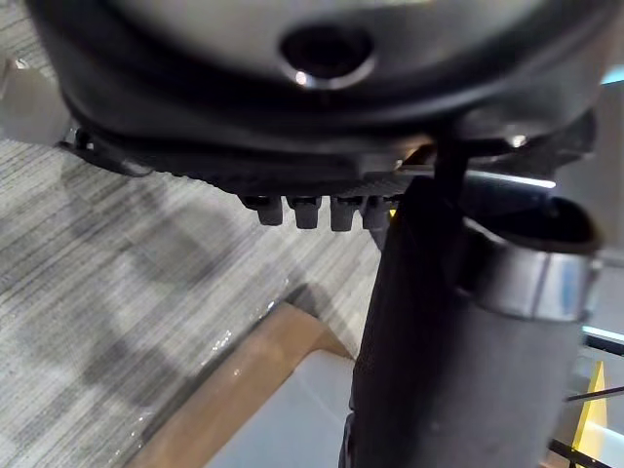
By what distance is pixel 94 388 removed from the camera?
0.55 m

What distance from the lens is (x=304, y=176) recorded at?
2.57 inches

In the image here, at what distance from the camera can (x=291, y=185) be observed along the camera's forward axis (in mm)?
77

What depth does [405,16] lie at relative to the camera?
3.8 cm

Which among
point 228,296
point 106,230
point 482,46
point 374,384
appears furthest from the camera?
point 228,296

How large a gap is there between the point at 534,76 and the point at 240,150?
0.05 metres

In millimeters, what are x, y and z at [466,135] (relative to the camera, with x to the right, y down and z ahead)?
(24, -19, 49)

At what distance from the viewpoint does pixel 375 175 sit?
6.2cm

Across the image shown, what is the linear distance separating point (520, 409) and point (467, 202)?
34 millimetres

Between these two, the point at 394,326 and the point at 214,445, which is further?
the point at 214,445

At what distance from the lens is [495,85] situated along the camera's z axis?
0.141ft

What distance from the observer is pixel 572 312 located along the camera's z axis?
1.52 inches

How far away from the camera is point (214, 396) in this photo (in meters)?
0.63

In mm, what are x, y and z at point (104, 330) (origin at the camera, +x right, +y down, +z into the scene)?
(-416, 151, 551)

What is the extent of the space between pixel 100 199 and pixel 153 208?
0.269 ft

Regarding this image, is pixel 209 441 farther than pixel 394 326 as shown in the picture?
Yes

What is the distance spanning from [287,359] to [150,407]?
1.039ft

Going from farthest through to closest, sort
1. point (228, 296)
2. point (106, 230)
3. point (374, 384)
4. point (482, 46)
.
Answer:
point (228, 296) > point (106, 230) > point (374, 384) > point (482, 46)

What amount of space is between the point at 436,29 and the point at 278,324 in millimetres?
696

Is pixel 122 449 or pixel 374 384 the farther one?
pixel 122 449

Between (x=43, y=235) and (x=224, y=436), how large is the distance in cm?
46.9

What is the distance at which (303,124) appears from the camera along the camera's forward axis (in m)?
0.05

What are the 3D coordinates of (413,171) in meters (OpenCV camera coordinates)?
(0.018, -0.016, 0.060)
